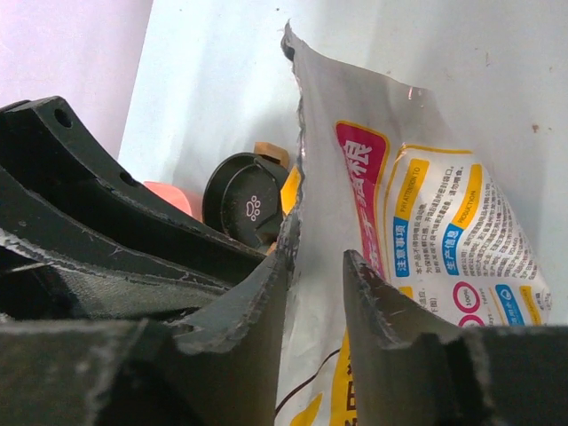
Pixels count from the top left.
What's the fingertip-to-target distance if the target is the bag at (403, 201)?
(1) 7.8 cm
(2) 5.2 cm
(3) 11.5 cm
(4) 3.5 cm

1

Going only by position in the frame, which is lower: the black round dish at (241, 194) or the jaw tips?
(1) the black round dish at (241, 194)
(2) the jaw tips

2

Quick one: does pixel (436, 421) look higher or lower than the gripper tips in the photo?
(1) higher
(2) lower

2

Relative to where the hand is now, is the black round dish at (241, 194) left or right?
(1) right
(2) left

2

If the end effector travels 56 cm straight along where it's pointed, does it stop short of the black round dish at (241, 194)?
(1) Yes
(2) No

2

